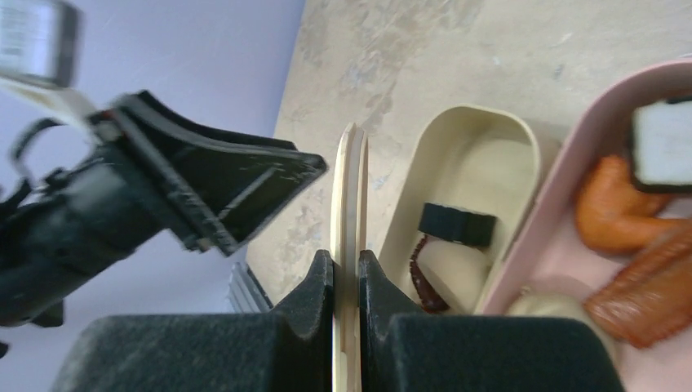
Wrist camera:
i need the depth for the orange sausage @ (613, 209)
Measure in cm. 17.7
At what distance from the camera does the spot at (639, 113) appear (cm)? 16.1
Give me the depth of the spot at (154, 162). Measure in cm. 17.5
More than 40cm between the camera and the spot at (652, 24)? no
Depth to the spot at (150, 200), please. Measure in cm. 18.0
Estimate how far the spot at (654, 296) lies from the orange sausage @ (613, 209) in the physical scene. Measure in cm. 4.4
